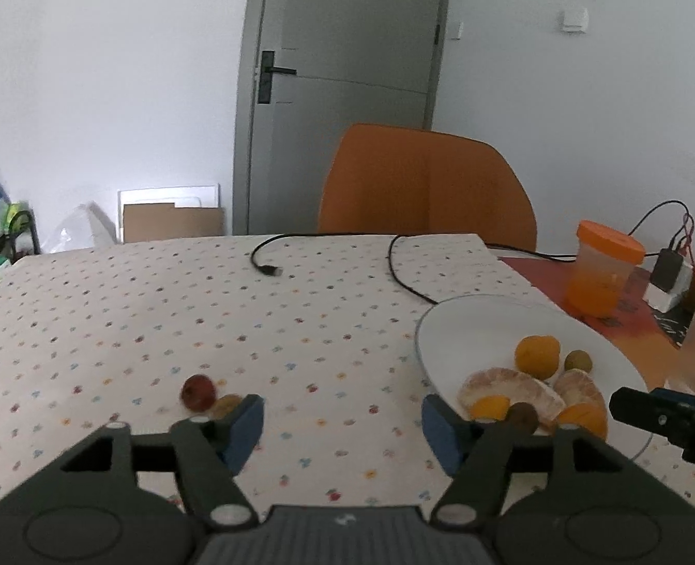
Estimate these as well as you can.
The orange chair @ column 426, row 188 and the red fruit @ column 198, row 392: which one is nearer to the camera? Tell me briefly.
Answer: The red fruit is nearer the lens.
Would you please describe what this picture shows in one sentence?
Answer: A dark gripper reaches over a table with a spotted cloth, where two small round items lie on the left and a white plate of fruit-like pieces sits on the right, with an orange chair and a grey door behind.
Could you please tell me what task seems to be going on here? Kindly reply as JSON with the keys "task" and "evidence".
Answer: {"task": "apparently moving small fruit-like items between the table and a white plate", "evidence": "two small round items lie on the table near the gripper, and several more pieces are on the plate"}
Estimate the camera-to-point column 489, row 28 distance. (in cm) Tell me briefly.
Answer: 118.9 centimetres from the camera.
